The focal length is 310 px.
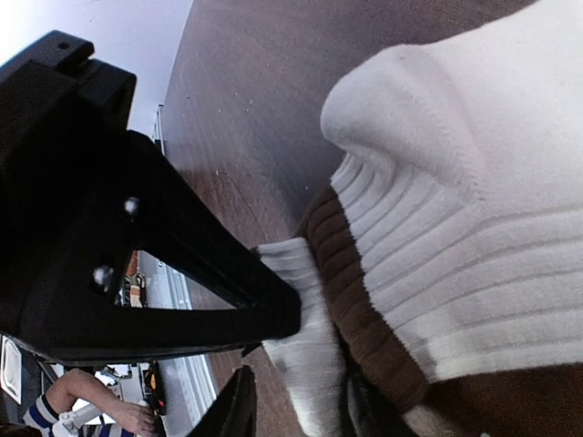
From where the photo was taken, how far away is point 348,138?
3.30 inches

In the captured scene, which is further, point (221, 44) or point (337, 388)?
point (221, 44)

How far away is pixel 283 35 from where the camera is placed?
0.461 ft

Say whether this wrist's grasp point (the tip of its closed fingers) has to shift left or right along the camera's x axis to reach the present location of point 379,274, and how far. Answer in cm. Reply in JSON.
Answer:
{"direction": "right", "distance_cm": 2.2}

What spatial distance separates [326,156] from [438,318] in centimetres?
6.8

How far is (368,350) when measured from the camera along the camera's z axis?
0.083 m

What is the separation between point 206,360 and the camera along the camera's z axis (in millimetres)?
238

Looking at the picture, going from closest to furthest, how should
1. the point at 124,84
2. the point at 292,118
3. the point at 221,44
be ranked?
1. the point at 124,84
2. the point at 292,118
3. the point at 221,44

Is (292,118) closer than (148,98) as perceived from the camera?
Yes

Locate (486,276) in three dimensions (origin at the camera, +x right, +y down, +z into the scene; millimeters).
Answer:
(42, 13, 59)

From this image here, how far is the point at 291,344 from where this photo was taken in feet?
0.312

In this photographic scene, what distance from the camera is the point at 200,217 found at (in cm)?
8.7

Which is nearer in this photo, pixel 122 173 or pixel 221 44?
pixel 122 173

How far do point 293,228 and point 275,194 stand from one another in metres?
0.022

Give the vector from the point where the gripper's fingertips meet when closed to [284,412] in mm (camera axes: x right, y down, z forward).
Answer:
(-7, 43, 39)

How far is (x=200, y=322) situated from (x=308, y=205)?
0.204ft

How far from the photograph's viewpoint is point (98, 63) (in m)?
0.059

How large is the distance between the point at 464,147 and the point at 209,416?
8.8cm

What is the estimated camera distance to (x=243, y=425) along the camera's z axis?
0.245 feet

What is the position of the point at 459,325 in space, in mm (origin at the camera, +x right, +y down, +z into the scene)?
(39, 26, 64)

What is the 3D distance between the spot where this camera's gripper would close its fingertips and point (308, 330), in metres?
0.018

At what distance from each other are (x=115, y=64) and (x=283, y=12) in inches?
19.57

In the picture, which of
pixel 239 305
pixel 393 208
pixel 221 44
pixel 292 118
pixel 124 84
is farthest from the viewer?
pixel 221 44

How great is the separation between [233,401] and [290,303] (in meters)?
0.038

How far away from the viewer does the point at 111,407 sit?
558 millimetres

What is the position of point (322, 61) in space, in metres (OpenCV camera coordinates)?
(0.011, -0.062, 0.113)

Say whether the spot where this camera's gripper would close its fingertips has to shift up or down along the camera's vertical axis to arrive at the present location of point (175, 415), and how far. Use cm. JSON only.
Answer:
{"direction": "down", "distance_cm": 26.7}
